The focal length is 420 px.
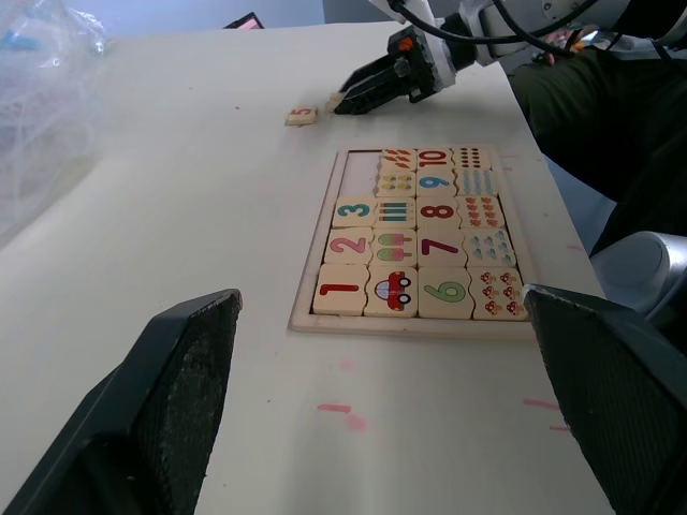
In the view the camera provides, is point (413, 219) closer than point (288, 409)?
No

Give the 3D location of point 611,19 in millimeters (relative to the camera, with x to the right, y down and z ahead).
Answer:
(232, -207, 364)

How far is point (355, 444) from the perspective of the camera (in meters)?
0.176

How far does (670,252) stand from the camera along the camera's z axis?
0.377 metres

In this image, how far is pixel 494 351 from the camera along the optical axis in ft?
0.670

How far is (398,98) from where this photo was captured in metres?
0.445

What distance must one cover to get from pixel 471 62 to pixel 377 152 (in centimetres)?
13.8

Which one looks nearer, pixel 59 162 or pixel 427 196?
pixel 427 196

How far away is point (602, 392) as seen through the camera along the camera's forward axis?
73mm

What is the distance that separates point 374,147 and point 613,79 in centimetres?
79.2

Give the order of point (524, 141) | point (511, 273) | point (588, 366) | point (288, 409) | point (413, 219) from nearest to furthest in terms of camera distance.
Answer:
point (588, 366), point (288, 409), point (511, 273), point (413, 219), point (524, 141)

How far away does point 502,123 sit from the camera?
1.256ft

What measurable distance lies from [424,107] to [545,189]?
169 millimetres

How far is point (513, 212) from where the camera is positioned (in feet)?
0.922

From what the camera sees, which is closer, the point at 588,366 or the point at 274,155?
the point at 588,366

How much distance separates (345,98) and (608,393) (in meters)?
0.396

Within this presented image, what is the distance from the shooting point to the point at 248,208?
1.026ft

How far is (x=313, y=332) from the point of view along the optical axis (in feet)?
0.731

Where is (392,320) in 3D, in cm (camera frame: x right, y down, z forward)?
(2.5, 3.3, 22.1)

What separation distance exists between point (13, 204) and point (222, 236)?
0.181 metres

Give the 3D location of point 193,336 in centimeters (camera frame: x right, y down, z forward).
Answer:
(-2.6, 1.4, 7.4)

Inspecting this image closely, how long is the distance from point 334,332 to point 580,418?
0.150 meters

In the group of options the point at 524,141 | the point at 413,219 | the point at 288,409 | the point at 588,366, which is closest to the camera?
the point at 588,366
